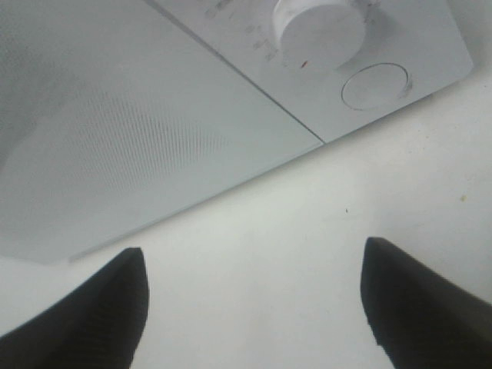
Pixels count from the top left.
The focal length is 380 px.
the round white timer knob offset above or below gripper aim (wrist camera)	Up by 68 mm
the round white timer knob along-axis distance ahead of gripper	63 mm
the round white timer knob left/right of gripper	Right
